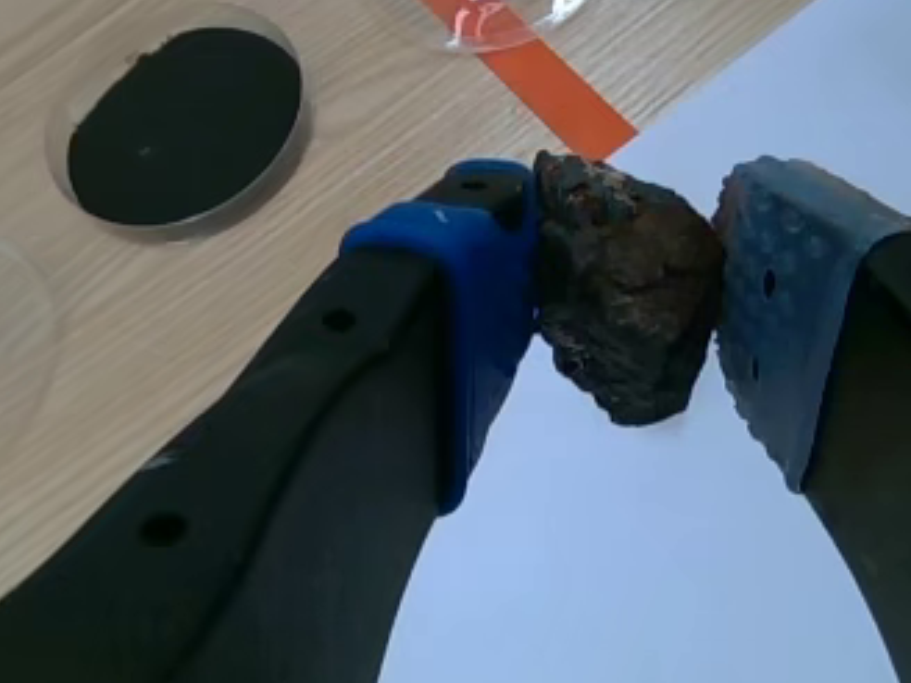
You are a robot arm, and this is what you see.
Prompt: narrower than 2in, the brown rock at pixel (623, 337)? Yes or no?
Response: yes

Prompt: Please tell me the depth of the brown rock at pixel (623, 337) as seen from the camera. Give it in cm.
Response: 13.8cm

